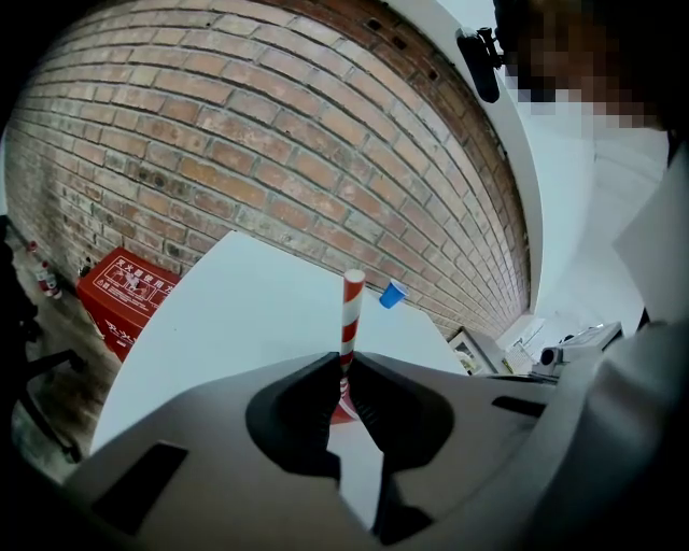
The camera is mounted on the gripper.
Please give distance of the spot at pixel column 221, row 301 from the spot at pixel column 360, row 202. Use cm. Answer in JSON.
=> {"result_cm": 38.0}
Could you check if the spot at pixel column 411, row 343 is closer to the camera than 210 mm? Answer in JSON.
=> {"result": false}
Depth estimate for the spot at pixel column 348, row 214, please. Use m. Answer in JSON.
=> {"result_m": 0.421}
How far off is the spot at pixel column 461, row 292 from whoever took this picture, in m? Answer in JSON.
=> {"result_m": 0.781}
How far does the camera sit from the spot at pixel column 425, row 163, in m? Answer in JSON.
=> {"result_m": 0.380}
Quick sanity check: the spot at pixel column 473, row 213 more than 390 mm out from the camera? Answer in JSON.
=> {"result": true}
